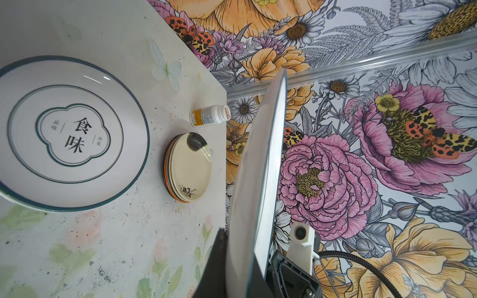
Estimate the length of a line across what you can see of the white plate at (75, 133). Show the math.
True size ≈ 17.6 cm
Edge pixels: (74, 58), (74, 211)
Size in pixels = 211 − 58 = 153 px
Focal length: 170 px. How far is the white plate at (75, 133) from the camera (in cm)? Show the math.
Depth = focal length × true size / size in pixels = 170 × 17.6 / 153 = 19.6 cm
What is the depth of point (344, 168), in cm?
56.4
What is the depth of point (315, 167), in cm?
60.0
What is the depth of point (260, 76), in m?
0.668
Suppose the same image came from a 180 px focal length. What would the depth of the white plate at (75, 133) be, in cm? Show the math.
Depth = focal length × true size / size in pixels = 180 × 17.6 / 153 = 20.7 cm
